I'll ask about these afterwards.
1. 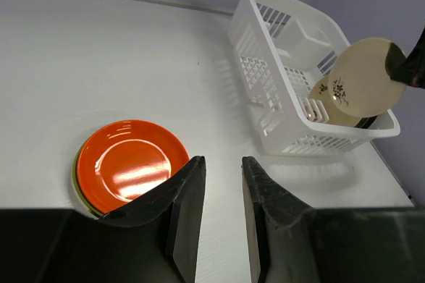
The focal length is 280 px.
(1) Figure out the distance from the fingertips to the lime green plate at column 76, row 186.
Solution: Estimated at 0.279 meters.
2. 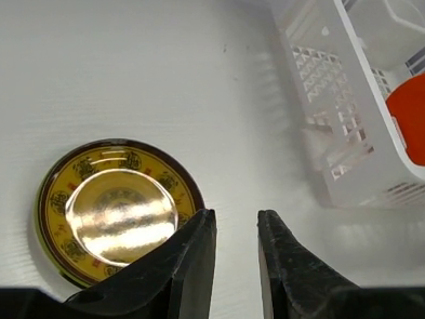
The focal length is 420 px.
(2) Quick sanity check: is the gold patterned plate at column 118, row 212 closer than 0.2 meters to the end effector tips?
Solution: No
